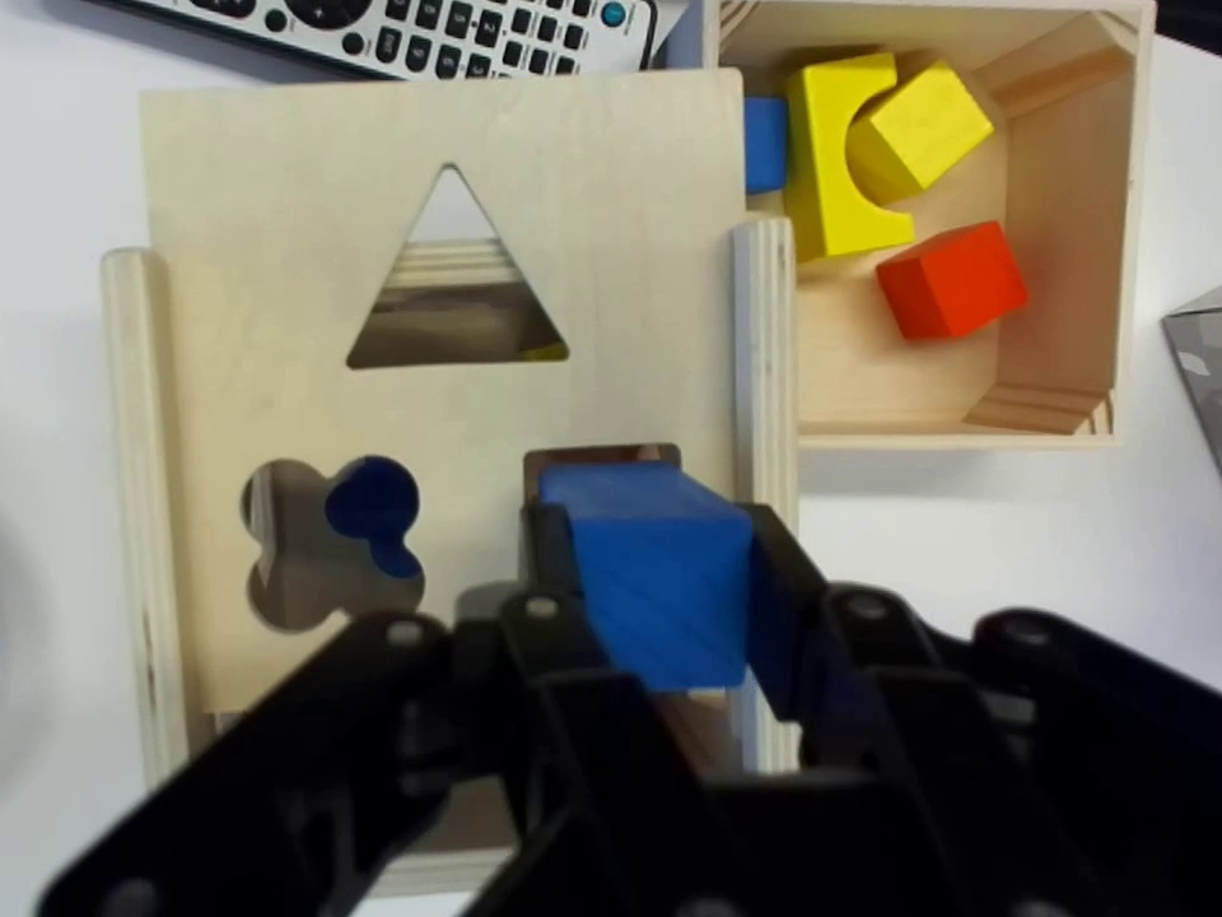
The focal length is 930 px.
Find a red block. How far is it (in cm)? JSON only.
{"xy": [951, 282], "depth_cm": 29.9}
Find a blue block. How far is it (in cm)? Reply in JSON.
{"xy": [764, 110], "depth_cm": 30.1}
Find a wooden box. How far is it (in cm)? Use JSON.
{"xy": [1012, 386], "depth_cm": 32.2}
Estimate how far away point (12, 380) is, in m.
0.320
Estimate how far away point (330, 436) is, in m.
0.198
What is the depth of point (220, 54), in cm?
31.0
